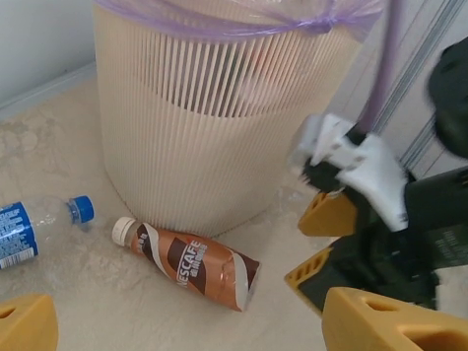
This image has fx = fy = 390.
- Guess how far the brown bottle at (x=187, y=263) is from the lens. Report lengths in mm. Digits only.
= 384
- Check whether the end effector's approach axis comes within 30 mm of the thin purple bag at (x=129, y=2).
= No.
- how far is the brown bottle at (x=187, y=263) off the gripper centerline, left or right in mm? Digits only. Use signs: + is right.
= +2
